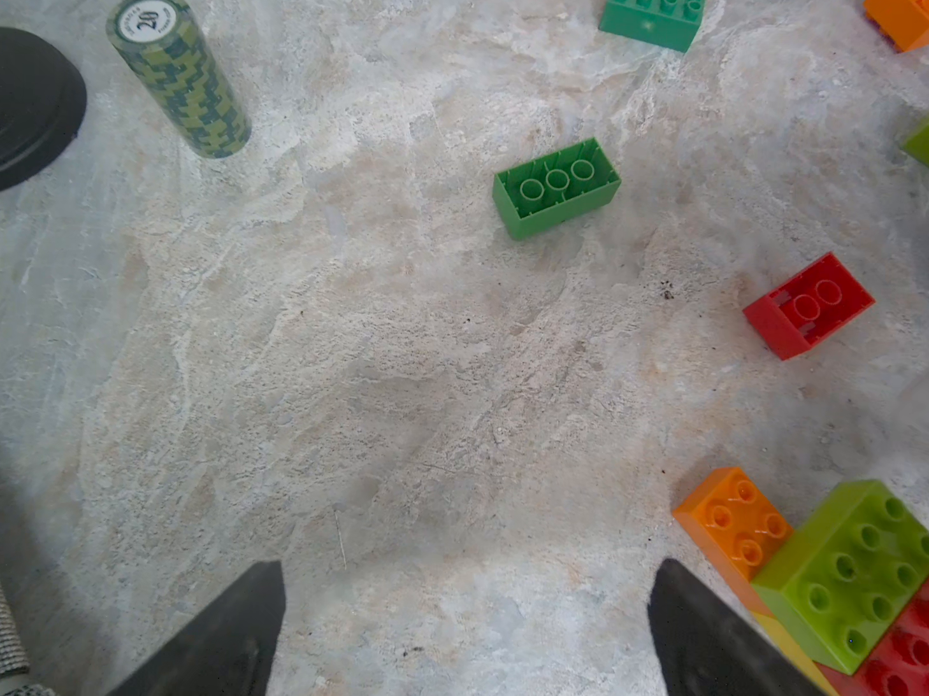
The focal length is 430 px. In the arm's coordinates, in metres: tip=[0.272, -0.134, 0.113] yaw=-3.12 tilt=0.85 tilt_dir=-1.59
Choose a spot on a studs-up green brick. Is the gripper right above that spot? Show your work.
Studs-up green brick: at (652, 7)
Spot straight below the gripper: (457, 543)
Offset right in the picture: about 0.127 m
Offset up in the picture: about 0.299 m
Picture right, in the arm's axes = (cos(yaw), sin(yaw)) = (cos(-3.12), sin(-3.12)) = (-1.000, -0.022)
Picture up, in the arm's axes = (-sin(yaw), cos(yaw)) = (0.022, -1.000)
Move = offset right * picture right + offset up * picture up = 0.127 * (-1.000, -0.022) + 0.299 * (0.022, -1.000) = (-0.120, -0.302) m
Goal = tip + move = (0.272, -0.134) + (-0.120, -0.302) = (0.152, -0.436) m
Length of the move = sqrt((-0.120)^2 + (-0.302)^2) = 0.325 m
Lined up (within 0.02 m)? 0.325 >= 0.02, so no
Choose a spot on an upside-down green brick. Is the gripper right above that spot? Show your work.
Upside-down green brick: at (557, 186)
Spot straight below the gripper: (457, 543)
Offset right in the picture: about 0.056 m
Offset up in the picture: about 0.172 m
Picture right, in the arm's axes = (cos(yaw), sin(yaw)) = (cos(-3.12), sin(-3.12)) = (-1.000, -0.022)
Picture up, in the arm's axes = (-sin(yaw), cos(yaw)) = (0.022, -1.000)
Move = offset right * picture right + offset up * picture up = 0.056 * (-1.000, -0.022) + 0.172 * (0.022, -1.000) = (-0.052, -0.173) m
Goal = tip + move = (0.272, -0.134) + (-0.052, -0.173) = (0.220, -0.307) m
Length of the move = sqrt((-0.052)^2 + (-0.173)^2) = 0.181 m
Lined up (within 0.02 m)? 0.181 >= 0.02, so no
